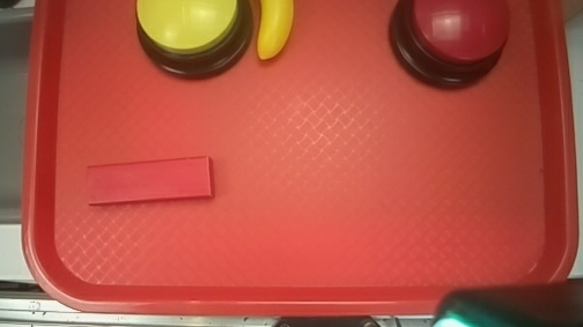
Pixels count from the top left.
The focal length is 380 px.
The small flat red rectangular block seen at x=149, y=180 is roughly 2.9 centimeters across.
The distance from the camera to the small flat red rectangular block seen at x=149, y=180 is 27.6 centimeters.
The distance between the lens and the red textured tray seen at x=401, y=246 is 28.3 centimeters.
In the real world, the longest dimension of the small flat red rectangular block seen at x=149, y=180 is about 9.3 centimeters.
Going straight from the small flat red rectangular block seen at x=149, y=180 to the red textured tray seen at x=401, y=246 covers 19.1 centimeters.
